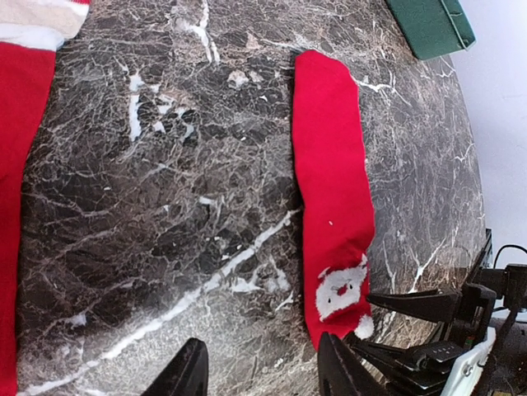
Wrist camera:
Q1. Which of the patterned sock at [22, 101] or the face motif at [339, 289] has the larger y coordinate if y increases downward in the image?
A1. the face motif

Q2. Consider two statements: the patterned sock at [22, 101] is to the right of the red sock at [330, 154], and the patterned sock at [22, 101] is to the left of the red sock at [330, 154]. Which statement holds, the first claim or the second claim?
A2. the second claim

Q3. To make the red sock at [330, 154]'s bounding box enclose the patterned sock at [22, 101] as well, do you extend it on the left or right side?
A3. left

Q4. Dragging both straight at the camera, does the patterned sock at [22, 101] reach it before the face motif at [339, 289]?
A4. yes

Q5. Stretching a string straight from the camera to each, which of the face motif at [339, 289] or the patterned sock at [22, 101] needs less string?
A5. the patterned sock

